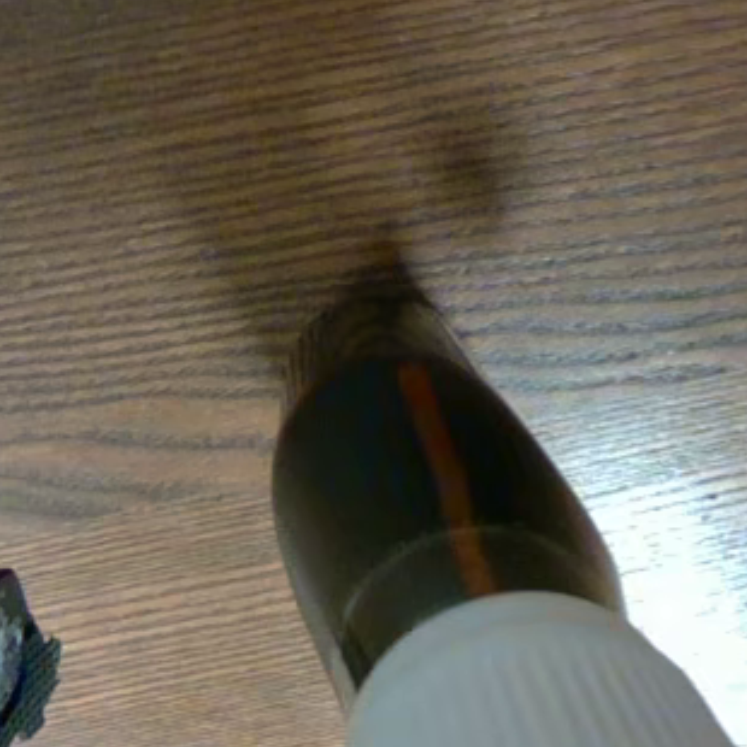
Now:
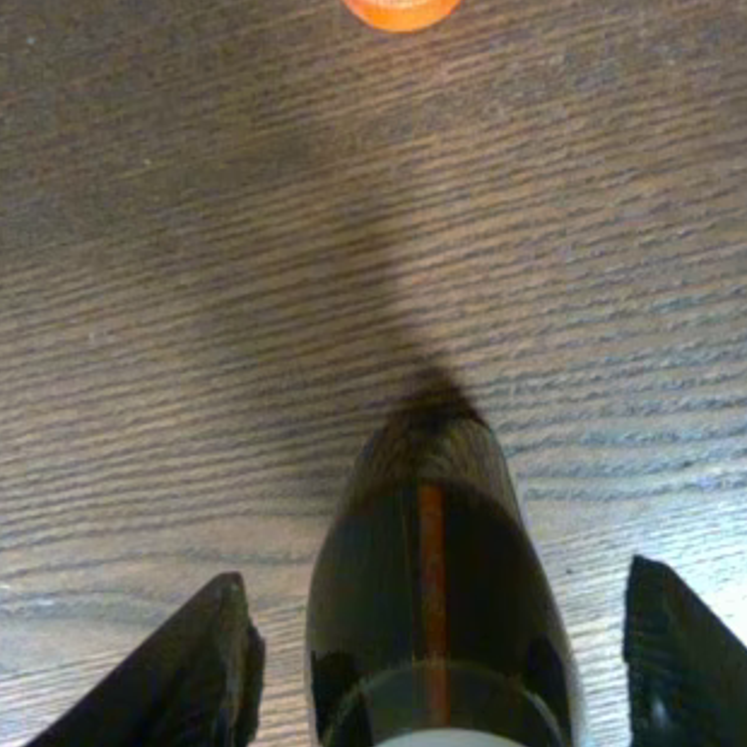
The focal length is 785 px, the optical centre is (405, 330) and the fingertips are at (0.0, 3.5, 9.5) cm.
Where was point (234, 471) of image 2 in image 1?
[151, 345]
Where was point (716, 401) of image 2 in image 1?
[666, 292]
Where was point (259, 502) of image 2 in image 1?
[178, 381]
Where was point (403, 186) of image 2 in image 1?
[359, 33]
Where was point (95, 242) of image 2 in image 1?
out of view
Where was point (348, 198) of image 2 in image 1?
[296, 41]
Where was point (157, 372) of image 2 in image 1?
[63, 229]
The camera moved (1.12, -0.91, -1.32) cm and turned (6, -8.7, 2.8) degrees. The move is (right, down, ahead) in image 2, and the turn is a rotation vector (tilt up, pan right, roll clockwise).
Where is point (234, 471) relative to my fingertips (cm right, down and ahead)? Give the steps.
In image 1: (151, 345)
Lens distortion: small
Without the rotation = (151, 345) rotated by (-6, 8.7, -2.8) degrees = (279, 435)
Disparity in x = 279 - 234 = 45 px
Pixels from centre = 279 - 405 = -126 px
Depth = (focal length * move right - pixels from centre * move ahead) / disparity = (785 * 1.12 - (-126) * (-1.32)) / 45 = (879.2 - 166.32) / 45 = 712.88 / 45 = 15.8 cm
Right of the camera = (x - centre x) * depth / focal length = (234 - 405) * 15.8 / 785 = -3.4 cm
Down from the camera = (y - centre y) * depth / focal length = (471 - 330) * 15.8 / 785 = 2.8 cm
Offset = (right, down, depth) - fingertips = (-3.4, 2.8, 15.8) - (0.0, 3.5, 9.5) = (-3.4, -0.7, 6.3) cm
Between the fingers? no
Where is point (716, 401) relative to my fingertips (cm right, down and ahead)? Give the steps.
In image 1: (666, 292)
Lens distortion: small
Without the rotation = (666, 292) rotated by (-6, 8.7, -2.8) degrees = (806, 358)
Disparity in x = 806 - 716 = 90 px
Pixels from centre = 806 - 405 = 401 px
Depth = (focal length * move right - pixels from centre * move ahead) / disparity = (785 * 1.12 - 401 * (-1.32)) / 90 = (879.2 - (-529.32)) / 90 = 1408.52 / 90 = 15.7 cm
Right of the camera = (x - centre x) * depth / focal length = (716 - 405) * 15.7 / 785 = 6.2 cm
Down from the camera = (y - centre y) * depth / focal length = (401 - 330) * 15.7 / 785 = 1.4 cm
Offset = (right, down, depth) - fingertips = (6.2, 1.4, 15.7) - (0.0, 3.5, 9.5) = (6.2, -2.1, 6.2) cm
Between the fingers? no
